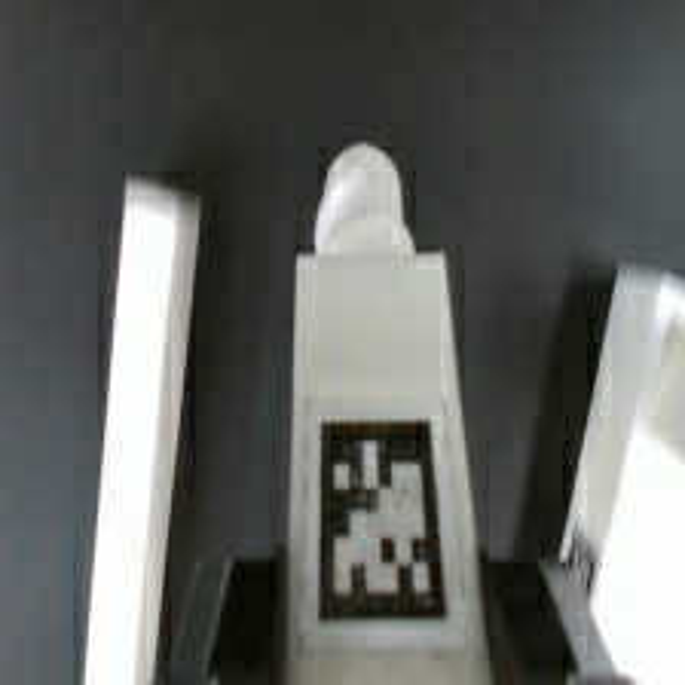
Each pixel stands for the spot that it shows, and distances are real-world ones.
1. Can you measure pixel (117,123) to pixel (591,123)?
roughly 20.9cm
2. What's the 3D distance pixel (172,93) to pixel (576,154)?
roughly 17.9cm
3. what depth is pixel (13,588) at
roughly 22.8cm
4. How far away from the viewer does pixel (576,154) sit?
roughly 21.7cm
5. What distance separates pixel (172,93) from the camera?
roughly 21.1cm
